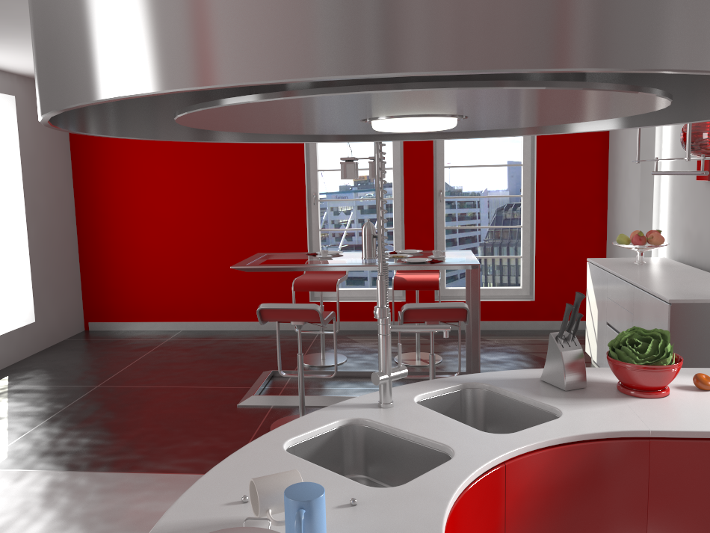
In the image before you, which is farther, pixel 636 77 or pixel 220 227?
pixel 220 227

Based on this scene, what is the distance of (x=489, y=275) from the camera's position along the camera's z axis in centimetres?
685

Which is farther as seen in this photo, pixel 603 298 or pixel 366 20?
pixel 603 298

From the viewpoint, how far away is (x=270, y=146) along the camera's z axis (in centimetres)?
675

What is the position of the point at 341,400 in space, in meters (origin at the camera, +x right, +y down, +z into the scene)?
(-0.10, 0.94, 4.68)

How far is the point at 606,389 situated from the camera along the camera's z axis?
220 centimetres

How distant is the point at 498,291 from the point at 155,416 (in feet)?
12.2

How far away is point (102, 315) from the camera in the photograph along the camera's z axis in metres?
7.18

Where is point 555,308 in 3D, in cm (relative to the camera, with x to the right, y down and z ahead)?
(202, 42, 670)

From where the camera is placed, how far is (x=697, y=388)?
7.19 ft

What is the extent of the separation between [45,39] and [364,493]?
1.30m

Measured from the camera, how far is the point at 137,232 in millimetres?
7013

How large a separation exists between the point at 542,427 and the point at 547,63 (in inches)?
68.1

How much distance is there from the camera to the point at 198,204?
691cm

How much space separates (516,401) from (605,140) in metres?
4.94

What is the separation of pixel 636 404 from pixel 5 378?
5.14m

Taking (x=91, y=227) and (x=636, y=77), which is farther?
(x=91, y=227)

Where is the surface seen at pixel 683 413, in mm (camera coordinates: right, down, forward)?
(974, 434, 1977)

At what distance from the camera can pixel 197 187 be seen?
6.88 metres

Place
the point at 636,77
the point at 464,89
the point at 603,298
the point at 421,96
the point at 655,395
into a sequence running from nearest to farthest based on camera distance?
the point at 464,89
the point at 421,96
the point at 636,77
the point at 655,395
the point at 603,298

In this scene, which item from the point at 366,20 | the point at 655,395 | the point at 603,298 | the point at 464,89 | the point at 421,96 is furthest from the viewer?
the point at 603,298

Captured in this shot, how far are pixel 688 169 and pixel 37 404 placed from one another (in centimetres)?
518

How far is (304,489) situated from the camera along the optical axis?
130cm
